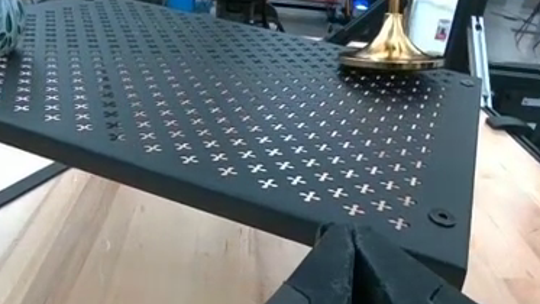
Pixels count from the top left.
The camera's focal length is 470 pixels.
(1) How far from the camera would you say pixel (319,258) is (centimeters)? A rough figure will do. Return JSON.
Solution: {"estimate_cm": 8}
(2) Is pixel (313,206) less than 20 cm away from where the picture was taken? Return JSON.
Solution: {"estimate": true}
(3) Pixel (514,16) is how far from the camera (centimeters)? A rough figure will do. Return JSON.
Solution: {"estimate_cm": 364}
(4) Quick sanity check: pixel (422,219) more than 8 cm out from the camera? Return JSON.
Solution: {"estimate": true}
